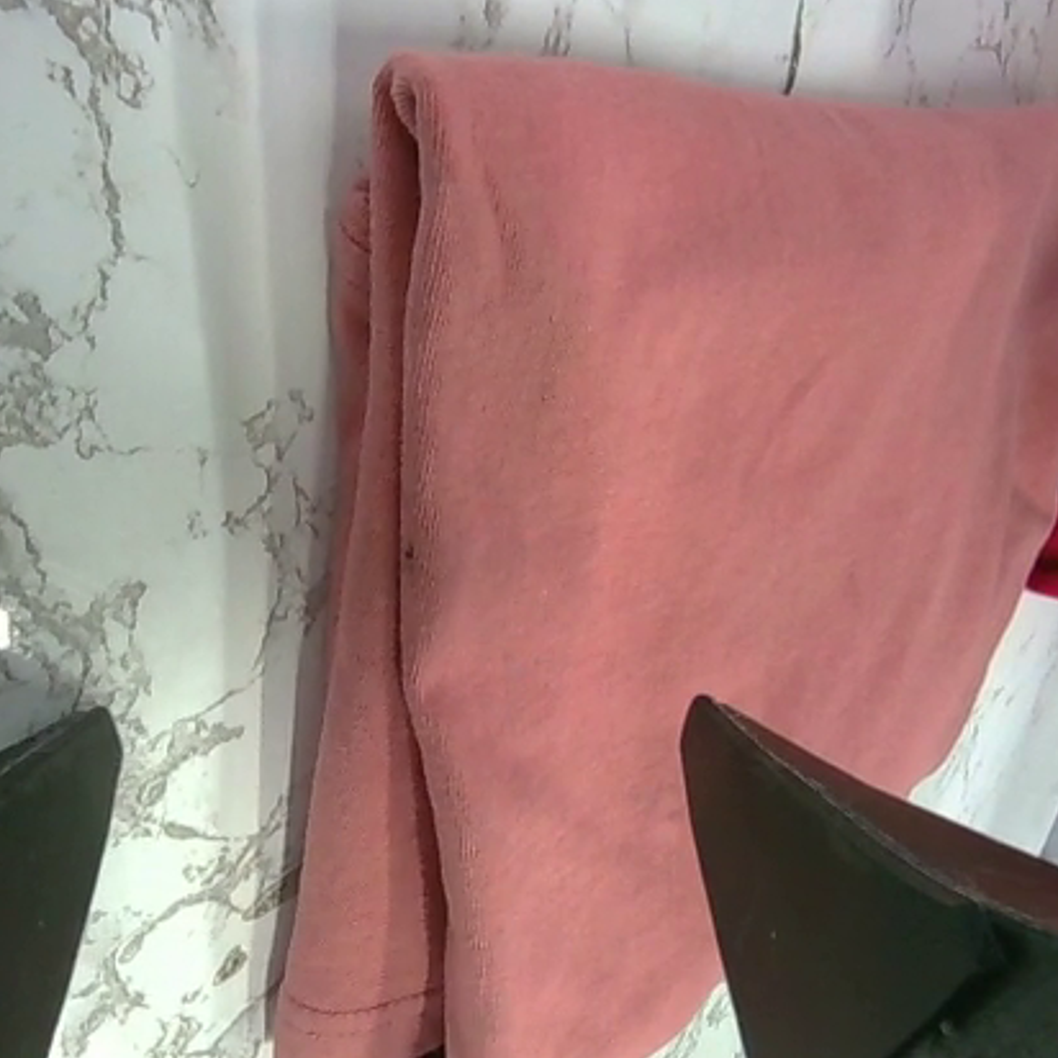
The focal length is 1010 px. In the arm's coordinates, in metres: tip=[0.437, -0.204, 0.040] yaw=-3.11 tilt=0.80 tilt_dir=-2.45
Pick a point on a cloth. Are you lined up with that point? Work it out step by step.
Cloth: pixel (722, 376)
Spot straight below the gripper: (330, 691)
Offset right in the picture ≈ 0.069 m
Offset up in the picture ≈ 0.043 m
Picture right, in the arm's axes = (cos(yaw), sin(yaw)) = (cos(-3.11), sin(-3.11)) = (-1.000, -0.032)
Picture up, in the arm's axes = (-sin(yaw), cos(yaw)) = (0.032, -1.000)
Move = offset right × picture right + offset up × picture up = 0.069 × (-1.000, -0.032) + 0.043 × (0.032, -1.000) = (-0.068, -0.045) m
Target = tip + move = (0.437, -0.204) + (-0.068, -0.045) = (0.369, -0.249) m
Length of the move = √((-0.068)² + (-0.045)²) = 0.082 m
Lined up (within 0.02 m)? 0.082 ≥ 0.02, so no
